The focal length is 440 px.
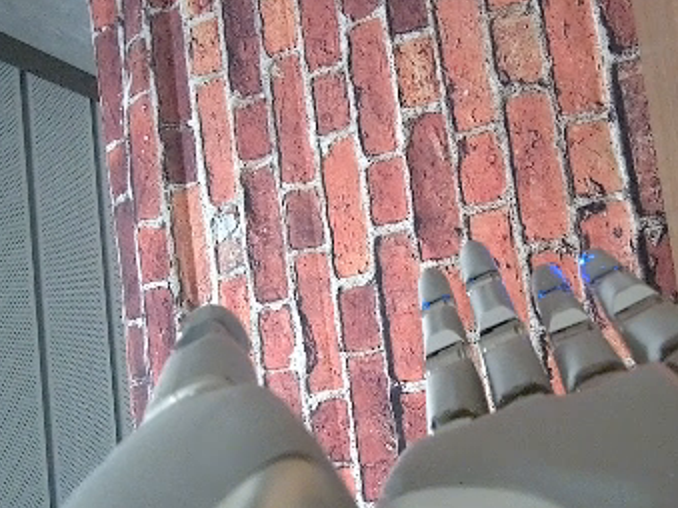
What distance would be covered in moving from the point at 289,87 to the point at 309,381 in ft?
1.33

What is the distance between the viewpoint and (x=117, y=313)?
1.57m

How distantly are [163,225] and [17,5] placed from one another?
0.99 metres

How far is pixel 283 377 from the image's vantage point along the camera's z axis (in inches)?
26.79

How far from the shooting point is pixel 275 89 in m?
0.74

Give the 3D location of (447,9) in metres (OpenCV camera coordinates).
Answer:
(0.152, -0.307, 0.617)

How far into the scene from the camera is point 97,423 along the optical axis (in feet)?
4.78

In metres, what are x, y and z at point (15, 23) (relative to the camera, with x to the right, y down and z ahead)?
(-0.838, -0.562, 1.487)

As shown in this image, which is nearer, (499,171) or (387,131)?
(499,171)

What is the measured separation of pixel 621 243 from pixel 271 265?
49.2 centimetres

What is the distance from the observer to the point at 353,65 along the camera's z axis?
2.223 feet

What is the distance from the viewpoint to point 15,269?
139.9 cm

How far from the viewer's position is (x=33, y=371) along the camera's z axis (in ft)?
4.50

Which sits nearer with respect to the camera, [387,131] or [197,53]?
[387,131]

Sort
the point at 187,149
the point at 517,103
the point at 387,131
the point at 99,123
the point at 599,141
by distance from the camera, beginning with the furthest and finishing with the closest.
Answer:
the point at 99,123
the point at 187,149
the point at 387,131
the point at 517,103
the point at 599,141

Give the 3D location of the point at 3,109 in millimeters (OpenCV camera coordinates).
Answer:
(-873, -349, 1479)

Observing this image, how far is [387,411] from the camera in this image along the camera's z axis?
597 millimetres

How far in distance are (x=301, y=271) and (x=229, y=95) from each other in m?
0.29

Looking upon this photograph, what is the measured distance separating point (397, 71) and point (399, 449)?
1.579ft

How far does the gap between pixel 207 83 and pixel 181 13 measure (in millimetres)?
126

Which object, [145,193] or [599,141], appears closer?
[599,141]

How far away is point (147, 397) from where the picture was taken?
30.90 inches

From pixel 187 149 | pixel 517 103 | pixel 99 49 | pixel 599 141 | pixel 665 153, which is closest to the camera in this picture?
pixel 665 153
